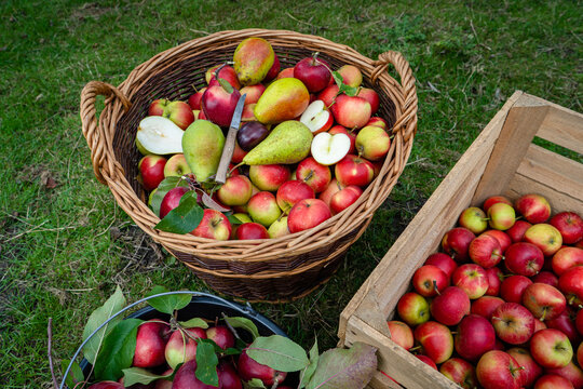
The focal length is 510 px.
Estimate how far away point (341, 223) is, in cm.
70.9
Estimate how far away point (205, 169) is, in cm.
82.7
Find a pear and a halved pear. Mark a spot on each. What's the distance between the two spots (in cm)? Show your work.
Pear: pixel (282, 145), depth ≈ 81.9 cm
Halved pear: pixel (160, 135), depth ≈ 89.6 cm
Offset across the image ≈ 21.6 cm
Depth offset = 89.6 - 81.9 = 7.7 cm
Distance = √(offset across the image² + depth offset²) = √(21.6² + 7.7²) = 22.9 cm
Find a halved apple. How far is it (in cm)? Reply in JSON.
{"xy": [329, 148], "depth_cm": 83.8}
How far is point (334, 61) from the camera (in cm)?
100.1
